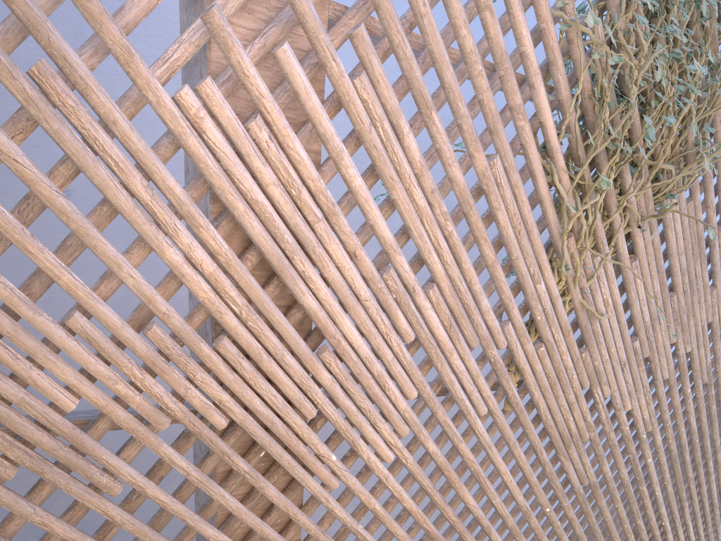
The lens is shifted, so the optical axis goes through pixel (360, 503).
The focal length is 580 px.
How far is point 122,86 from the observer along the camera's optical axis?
2.13m

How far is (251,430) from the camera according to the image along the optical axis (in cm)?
126

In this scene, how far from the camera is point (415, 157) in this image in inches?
49.1

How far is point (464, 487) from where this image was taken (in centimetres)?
179

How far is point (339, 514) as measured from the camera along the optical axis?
1.51 meters

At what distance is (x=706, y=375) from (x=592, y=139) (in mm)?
1422

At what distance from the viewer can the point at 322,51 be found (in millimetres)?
1052

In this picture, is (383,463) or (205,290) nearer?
(205,290)

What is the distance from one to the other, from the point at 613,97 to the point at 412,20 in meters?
0.67

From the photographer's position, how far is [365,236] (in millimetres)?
1311

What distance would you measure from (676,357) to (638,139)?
1.09 meters

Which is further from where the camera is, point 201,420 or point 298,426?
point 298,426

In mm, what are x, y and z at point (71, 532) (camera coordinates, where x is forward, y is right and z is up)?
(1106, -552, -55)

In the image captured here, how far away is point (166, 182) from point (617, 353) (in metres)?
1.61

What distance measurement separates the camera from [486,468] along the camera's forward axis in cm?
191

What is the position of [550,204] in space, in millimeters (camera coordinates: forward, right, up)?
(1545, 508, 797)

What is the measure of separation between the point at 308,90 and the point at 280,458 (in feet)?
2.34

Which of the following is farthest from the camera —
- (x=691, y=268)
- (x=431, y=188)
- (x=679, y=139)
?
(x=691, y=268)

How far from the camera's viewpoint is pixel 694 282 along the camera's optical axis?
2.15 meters

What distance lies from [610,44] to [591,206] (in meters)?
0.39

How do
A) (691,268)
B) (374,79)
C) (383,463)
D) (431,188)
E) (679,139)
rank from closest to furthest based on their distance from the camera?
1. (374,79)
2. (431,188)
3. (679,139)
4. (691,268)
5. (383,463)

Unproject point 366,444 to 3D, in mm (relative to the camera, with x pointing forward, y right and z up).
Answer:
(1481, 15, 150)

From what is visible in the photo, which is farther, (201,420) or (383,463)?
(383,463)
